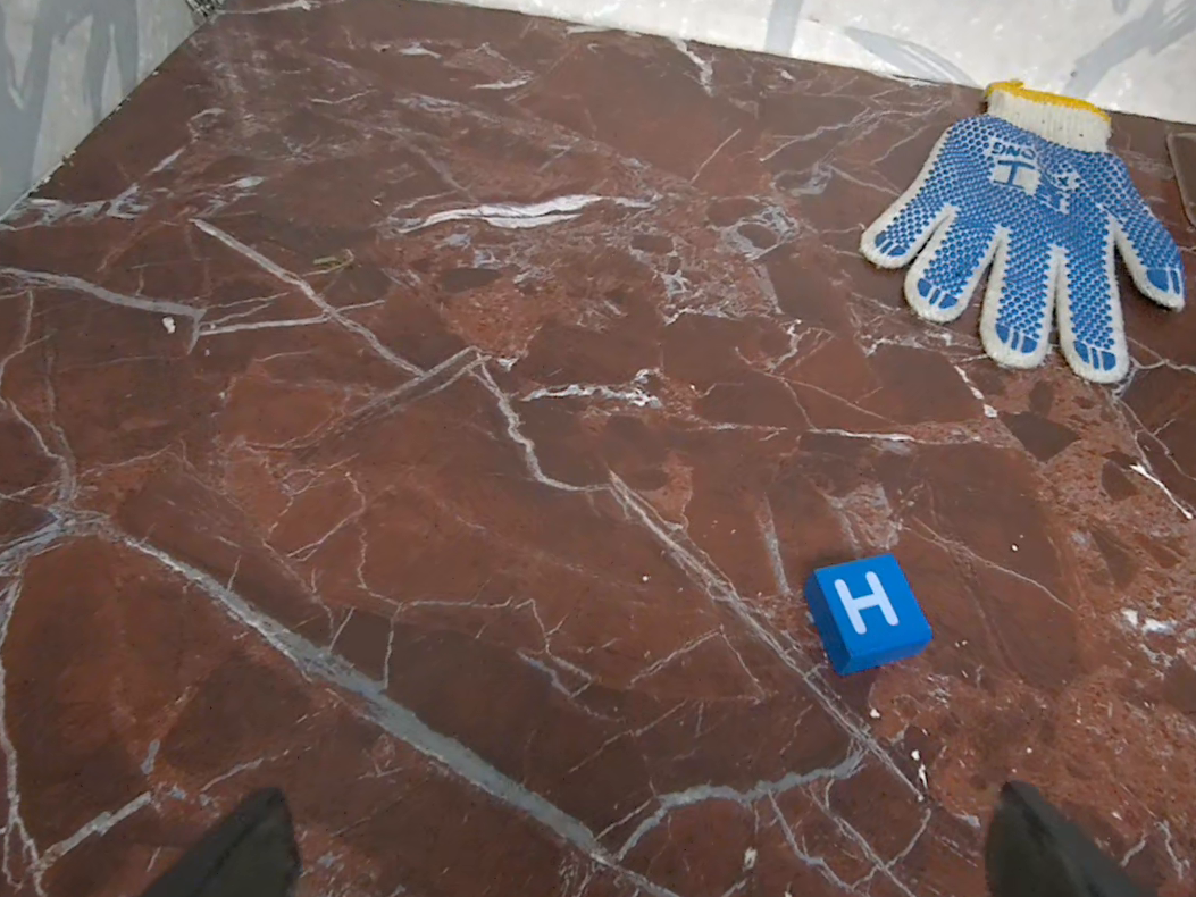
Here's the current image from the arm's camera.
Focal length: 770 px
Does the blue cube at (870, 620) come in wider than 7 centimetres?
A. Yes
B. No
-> B
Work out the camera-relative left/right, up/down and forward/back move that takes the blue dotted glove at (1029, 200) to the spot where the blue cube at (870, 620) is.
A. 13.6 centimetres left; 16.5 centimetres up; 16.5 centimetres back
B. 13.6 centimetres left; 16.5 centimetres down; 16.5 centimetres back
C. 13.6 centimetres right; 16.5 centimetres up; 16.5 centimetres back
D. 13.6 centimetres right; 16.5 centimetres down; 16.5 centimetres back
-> B
